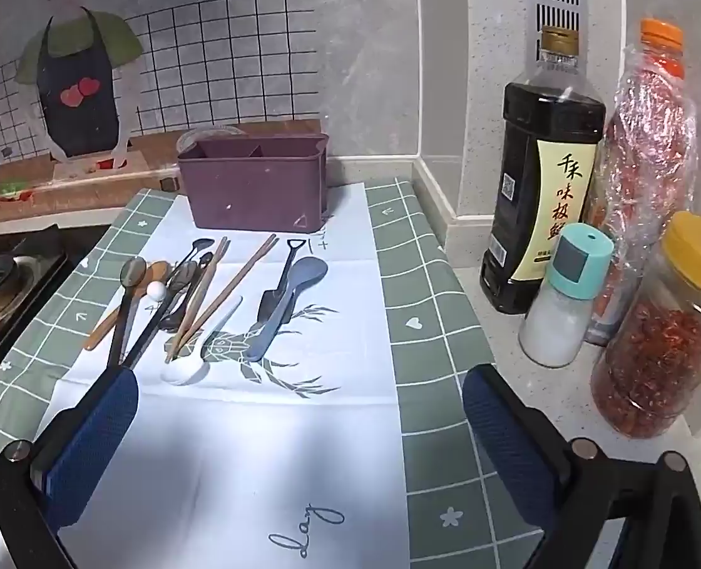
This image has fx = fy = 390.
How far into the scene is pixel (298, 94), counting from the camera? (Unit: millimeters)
495
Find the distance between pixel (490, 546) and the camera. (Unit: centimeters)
18.1
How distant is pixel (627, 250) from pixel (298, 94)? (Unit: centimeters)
45.4
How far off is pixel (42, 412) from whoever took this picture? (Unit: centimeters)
24.4
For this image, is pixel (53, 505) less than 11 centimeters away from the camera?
Yes
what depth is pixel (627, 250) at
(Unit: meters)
0.251
